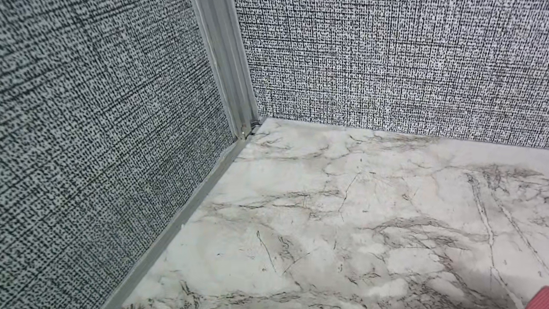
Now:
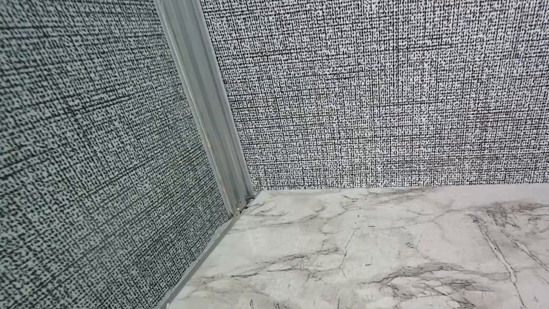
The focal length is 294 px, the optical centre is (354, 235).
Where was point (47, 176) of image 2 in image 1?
[64, 92]
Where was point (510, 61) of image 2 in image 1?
[540, 12]
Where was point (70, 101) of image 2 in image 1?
[78, 9]
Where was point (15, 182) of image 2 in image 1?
[37, 97]
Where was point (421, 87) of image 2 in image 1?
[442, 27]
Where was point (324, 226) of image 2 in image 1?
[327, 167]
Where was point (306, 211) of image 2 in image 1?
[311, 147]
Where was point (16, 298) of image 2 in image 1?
[51, 208]
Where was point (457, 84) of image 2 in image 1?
[480, 30]
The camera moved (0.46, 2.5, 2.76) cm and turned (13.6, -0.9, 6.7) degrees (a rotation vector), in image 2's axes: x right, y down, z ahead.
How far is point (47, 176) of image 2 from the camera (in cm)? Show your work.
Match in image 1: (64, 92)
Lens distortion: small, but non-square pixels can throw off triangulation
Estimated depth ~ 26.0 cm
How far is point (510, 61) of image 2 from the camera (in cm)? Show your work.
Match in image 1: (540, 12)
Lens distortion: small, but non-square pixels can throw off triangulation
Estimated depth ~ 40.5 cm
